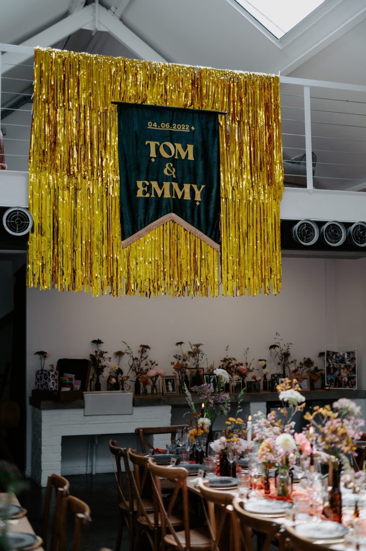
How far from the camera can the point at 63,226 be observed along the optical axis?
5402 millimetres

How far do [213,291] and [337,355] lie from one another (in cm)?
387

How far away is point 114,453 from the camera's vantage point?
4695mm

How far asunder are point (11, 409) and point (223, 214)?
3.53 meters

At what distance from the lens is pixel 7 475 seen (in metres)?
1.48

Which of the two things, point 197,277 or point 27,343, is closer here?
point 197,277

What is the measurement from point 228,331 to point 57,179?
4.23 m

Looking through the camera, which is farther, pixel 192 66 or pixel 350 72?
pixel 350 72

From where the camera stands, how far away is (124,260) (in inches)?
218

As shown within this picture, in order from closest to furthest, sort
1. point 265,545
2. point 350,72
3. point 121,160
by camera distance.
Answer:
point 265,545 < point 121,160 < point 350,72

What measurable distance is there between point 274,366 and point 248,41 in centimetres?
434

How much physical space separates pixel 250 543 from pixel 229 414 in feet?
18.2

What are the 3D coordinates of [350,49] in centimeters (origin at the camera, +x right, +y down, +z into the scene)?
(173, -233, 667)

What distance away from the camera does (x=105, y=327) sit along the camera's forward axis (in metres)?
8.43

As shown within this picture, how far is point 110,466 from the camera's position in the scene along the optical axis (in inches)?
318

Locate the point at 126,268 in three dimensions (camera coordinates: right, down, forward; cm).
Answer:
(-49, -6, 552)

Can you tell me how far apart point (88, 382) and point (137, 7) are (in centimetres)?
463

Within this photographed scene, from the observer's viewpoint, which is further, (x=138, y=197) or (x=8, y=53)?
(x=8, y=53)

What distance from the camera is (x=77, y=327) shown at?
8.30 metres

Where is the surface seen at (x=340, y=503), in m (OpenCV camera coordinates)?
(0.76, 1.09, 3.10)

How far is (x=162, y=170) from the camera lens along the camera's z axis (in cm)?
577

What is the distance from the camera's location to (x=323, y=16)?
21.3 ft

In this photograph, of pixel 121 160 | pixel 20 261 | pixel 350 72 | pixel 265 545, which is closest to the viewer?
pixel 265 545
